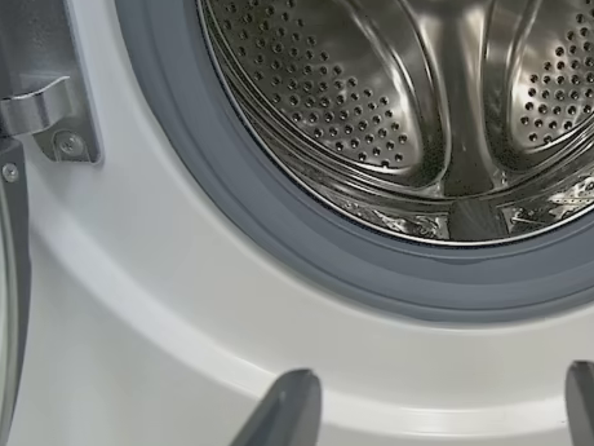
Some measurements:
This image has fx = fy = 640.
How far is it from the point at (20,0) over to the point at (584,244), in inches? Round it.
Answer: I get 12 in.
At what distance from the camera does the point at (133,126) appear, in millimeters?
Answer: That's 319 mm.
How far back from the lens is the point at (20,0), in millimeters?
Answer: It's about 288 mm away.
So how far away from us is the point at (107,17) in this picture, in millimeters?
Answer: 297 mm, roughly.
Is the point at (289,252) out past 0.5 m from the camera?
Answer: No.
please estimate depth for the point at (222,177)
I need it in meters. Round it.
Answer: It's roughly 0.33 m from the lens.
